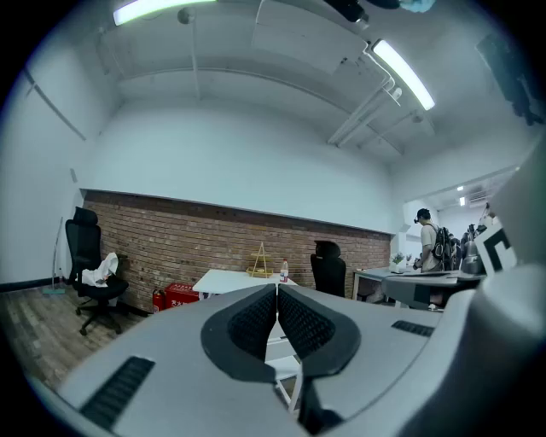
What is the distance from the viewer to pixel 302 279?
1.502 metres

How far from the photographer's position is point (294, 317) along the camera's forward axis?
8.2 centimetres

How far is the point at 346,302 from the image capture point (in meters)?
0.070

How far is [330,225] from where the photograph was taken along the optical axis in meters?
1.736

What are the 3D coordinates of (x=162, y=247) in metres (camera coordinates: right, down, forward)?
(-1.201, 0.287, 1.127)

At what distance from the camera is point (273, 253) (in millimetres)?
1456

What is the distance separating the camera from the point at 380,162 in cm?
223.7

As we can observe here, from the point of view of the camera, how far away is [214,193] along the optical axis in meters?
1.244

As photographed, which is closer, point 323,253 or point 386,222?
point 323,253

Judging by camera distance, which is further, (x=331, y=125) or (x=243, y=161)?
(x=331, y=125)

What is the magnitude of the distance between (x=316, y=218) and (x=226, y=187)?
1103mm

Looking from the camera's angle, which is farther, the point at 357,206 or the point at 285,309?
the point at 357,206

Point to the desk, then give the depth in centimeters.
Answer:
(223, 281), 93.2 centimeters

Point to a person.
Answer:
(429, 247)

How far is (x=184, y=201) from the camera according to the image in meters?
1.268

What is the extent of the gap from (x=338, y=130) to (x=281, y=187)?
1277mm

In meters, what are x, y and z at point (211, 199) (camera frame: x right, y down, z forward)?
(-0.637, -0.216, 1.227)

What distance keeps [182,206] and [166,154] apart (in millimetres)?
651

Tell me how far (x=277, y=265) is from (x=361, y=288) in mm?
1570
